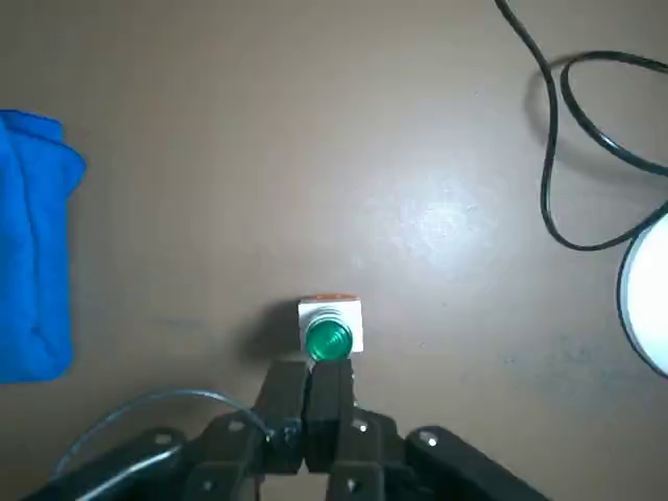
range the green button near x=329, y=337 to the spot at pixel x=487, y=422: 6.3 inches.
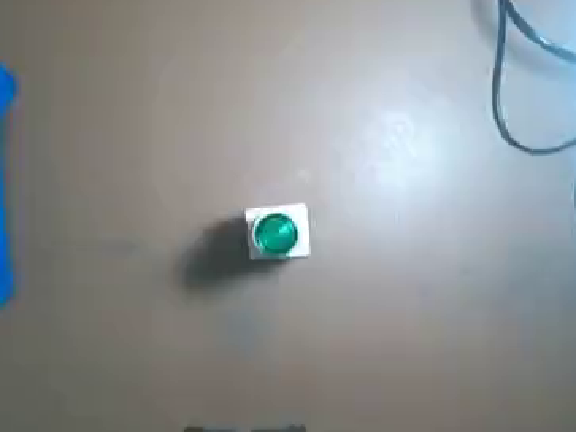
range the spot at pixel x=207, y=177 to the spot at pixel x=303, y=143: 2.7 inches.
